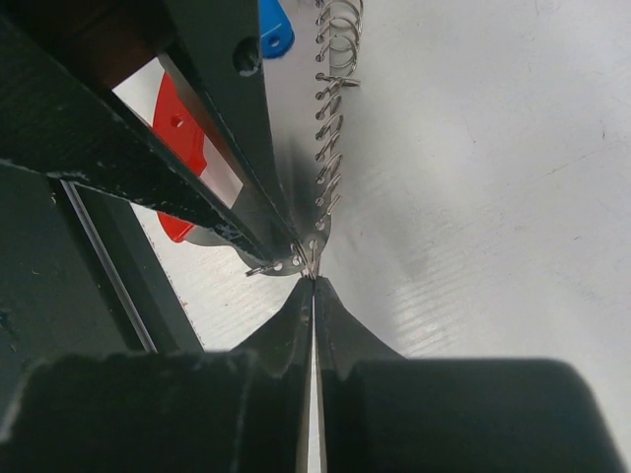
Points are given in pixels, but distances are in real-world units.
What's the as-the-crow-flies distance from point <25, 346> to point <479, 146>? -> Roughly 26.8 cm in a straight line.
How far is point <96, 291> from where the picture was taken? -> It's roughly 21.3 cm from the lens.
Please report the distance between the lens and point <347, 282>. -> Depth: 19.5 cm.
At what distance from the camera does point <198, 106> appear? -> 9.9 cm, roughly.
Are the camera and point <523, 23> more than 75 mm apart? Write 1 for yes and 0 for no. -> 1
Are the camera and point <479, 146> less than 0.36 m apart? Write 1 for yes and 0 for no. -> 1
